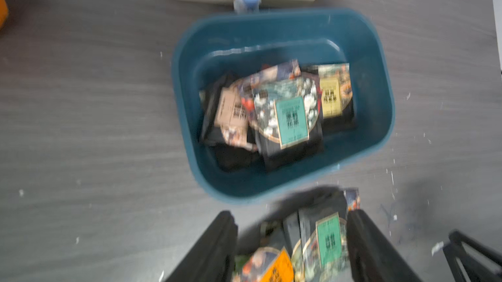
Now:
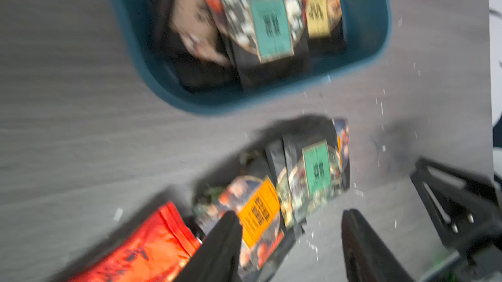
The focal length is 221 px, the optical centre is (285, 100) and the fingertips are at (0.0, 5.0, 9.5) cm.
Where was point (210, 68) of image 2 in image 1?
[241, 152]
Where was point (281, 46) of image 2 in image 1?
[299, 134]
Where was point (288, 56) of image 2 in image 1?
[304, 140]
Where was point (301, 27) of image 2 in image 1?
[316, 115]
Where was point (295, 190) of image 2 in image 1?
[308, 261]
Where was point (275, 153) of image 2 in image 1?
[291, 225]
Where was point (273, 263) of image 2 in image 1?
out of view
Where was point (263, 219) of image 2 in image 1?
out of view
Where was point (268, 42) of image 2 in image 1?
[289, 132]
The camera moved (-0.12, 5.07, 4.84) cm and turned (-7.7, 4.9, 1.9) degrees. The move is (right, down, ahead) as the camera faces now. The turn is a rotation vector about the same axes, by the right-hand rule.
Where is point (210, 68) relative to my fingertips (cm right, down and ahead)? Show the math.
Match in image 1: (241, 152)
Lens distortion: small, but non-square pixels can throw off triangulation
Depth ~ 20.4 cm
Right of the camera ~ -7.0 cm
Down from the camera ~ -2.8 cm
Offset = (right, down, depth) - fingertips = (-7.0, -2.8, 20.4) - (0.0, 5.0, 9.5) = (-7.0, -7.8, 10.9) cm
If I closed now, would that point be between the fingertips? no
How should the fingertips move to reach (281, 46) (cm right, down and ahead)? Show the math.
Match in image 1: (299, 134)
Lens distortion: small, but non-square pixels can throw off triangulation
Depth ~ 21.2 cm
Right of the camera ~ -0.4 cm
Down from the camera ~ -4.9 cm
Offset = (right, down, depth) - fingertips = (-0.4, -4.9, 21.2) - (0.0, 5.0, 9.5) = (-0.4, -9.9, 11.7) cm
If I closed now, would that point be between the fingertips? no
